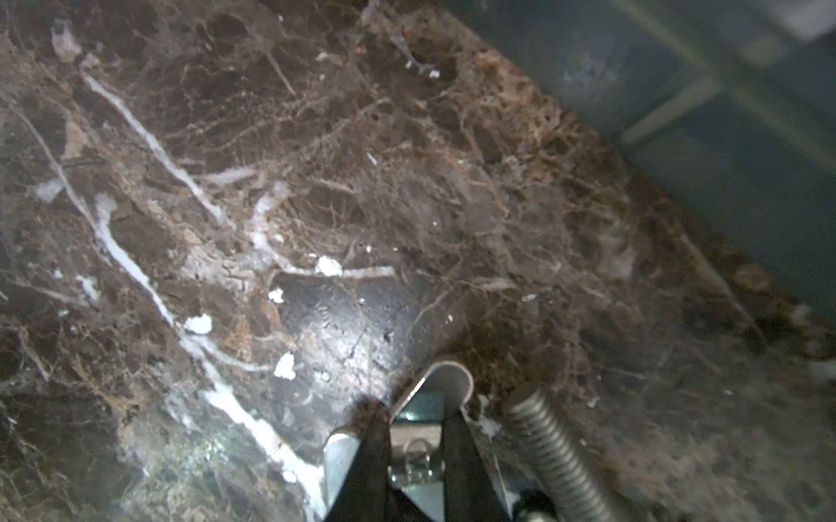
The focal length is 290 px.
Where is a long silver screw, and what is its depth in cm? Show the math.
Pixel: (576, 486)
Opposite edges: (543, 484), (585, 450)
Size in pixels = sqrt((585 - 543)**2 + (484 - 450)**2) = 54 px
Physical size ~ 1.5 cm
Distance from the camera = focal length * physical size / size in pixels = 290 * 1.5 / 54 = 8.1 cm
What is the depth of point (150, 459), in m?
0.12
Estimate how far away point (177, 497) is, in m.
0.12
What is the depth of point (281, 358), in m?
0.11
